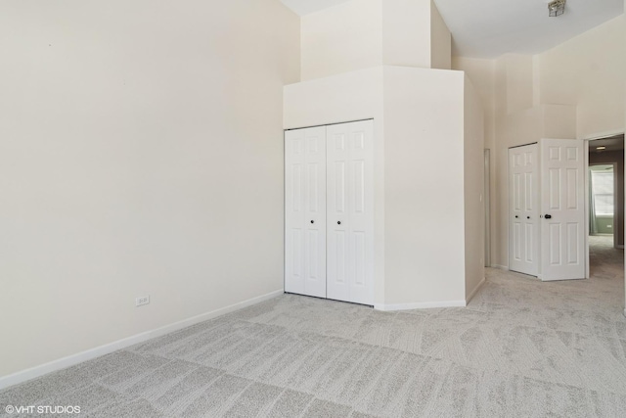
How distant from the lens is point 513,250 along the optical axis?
18.7 ft

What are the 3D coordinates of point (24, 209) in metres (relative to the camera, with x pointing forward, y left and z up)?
(2.23, 1.96, 0.00)

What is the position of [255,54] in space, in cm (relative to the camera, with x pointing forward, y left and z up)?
(404, 70, 190)

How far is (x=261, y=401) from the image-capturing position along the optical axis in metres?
1.99

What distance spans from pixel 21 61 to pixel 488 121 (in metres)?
6.54

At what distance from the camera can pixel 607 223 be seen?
36.6 feet

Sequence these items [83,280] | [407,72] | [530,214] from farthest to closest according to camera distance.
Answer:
1. [530,214]
2. [407,72]
3. [83,280]

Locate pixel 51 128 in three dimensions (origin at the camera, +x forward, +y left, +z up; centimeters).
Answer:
(235, 187, 57)

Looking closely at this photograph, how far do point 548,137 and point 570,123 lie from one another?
20.9 inches

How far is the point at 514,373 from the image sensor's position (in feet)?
7.57

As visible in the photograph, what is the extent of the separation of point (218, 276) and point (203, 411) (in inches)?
70.0

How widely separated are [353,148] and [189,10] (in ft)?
7.32

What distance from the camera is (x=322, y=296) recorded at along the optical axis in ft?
13.9

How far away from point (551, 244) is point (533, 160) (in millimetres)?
1343

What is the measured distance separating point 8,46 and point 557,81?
7.11 m

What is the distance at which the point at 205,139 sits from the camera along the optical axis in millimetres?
3420

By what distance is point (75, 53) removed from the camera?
8.16 ft

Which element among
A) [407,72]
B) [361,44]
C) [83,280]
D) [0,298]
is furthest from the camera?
[361,44]

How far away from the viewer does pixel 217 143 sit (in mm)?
3549

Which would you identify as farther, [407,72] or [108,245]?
[407,72]

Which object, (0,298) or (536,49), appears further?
(536,49)

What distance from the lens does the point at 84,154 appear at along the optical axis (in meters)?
2.52
